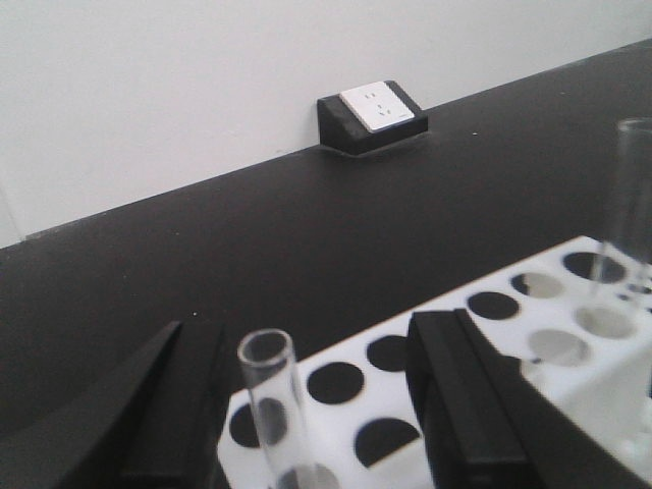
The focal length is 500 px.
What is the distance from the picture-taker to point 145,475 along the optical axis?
0.074 metres

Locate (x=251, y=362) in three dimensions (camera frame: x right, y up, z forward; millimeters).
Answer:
(-18, -38, 140)

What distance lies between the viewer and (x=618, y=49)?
1.174m

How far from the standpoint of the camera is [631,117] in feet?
2.447

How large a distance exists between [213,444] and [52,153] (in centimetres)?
56.3

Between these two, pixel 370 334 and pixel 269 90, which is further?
pixel 269 90

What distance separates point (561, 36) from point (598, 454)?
116.9 centimetres

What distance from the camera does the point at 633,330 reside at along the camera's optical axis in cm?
20.9

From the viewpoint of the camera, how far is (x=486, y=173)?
61.9 cm

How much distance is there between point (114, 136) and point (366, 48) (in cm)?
39.9

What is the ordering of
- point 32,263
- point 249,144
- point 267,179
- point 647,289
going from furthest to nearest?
point 249,144, point 267,179, point 32,263, point 647,289

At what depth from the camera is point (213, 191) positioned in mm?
654

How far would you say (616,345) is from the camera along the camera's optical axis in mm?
203

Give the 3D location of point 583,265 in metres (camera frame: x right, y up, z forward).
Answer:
(0.137, -0.021, 0.258)

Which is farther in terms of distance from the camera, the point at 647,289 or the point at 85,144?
the point at 85,144

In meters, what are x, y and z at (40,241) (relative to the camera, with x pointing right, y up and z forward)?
(-0.310, -0.019, 0.569)

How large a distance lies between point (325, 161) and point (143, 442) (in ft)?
2.123

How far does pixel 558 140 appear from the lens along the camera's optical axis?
0.700m

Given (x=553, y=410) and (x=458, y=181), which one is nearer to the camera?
(x=553, y=410)

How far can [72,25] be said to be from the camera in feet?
1.782

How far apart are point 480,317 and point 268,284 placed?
0.248 m

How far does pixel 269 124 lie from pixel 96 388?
657 millimetres

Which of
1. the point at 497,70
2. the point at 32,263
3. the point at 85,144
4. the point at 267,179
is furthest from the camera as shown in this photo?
the point at 497,70
